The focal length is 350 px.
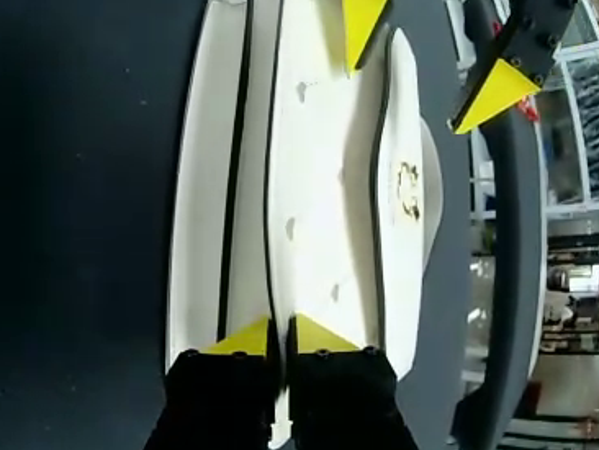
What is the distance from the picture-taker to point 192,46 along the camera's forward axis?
141 millimetres

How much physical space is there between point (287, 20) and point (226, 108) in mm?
52

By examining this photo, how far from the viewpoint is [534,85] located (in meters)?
0.11

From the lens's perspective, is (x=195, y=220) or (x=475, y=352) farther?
(x=475, y=352)

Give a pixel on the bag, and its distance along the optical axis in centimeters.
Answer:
[310,156], 12.1 centimeters

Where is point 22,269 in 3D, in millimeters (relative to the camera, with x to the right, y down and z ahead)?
(-96, 19, 92)

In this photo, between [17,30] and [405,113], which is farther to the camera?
[405,113]

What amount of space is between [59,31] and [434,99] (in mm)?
363

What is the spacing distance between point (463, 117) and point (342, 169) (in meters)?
0.06

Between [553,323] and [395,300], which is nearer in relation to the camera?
[395,300]

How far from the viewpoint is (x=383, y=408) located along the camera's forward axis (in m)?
0.07

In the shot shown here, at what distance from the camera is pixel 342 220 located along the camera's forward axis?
13.4cm

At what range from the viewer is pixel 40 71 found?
0.303ft

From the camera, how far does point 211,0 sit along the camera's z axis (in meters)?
0.14

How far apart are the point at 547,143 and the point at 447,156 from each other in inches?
112.98

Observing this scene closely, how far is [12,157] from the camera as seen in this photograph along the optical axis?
88 mm

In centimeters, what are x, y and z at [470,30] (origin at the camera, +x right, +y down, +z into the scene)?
(55.8, -59.7, 87.5)

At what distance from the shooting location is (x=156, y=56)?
128 mm
